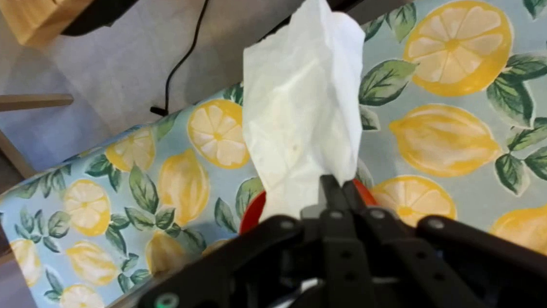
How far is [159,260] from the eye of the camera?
0.435 meters

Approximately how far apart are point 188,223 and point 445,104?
0.970 feet

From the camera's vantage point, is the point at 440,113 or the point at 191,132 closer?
the point at 440,113

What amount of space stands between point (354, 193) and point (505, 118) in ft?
0.704

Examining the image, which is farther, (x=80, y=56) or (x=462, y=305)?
(x=80, y=56)

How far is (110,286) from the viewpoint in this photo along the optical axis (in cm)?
47.0

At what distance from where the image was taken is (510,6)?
275 mm

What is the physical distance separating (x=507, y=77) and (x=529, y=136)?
0.166 ft

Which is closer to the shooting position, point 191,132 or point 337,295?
point 337,295

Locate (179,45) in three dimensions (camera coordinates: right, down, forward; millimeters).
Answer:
(-324, -374, 1229)

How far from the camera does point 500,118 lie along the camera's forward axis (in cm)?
29.0

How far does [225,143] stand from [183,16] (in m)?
0.978

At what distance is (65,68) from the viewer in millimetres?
1410

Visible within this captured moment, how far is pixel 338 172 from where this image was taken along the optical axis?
0.162m

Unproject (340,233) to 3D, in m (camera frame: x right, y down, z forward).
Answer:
(0.022, 0.026, 0.115)

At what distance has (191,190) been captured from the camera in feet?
1.322

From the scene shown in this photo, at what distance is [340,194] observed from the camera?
0.147m

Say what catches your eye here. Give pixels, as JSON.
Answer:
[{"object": "napkin", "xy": [297, 109]}, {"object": "red lid", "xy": [252, 213]}]
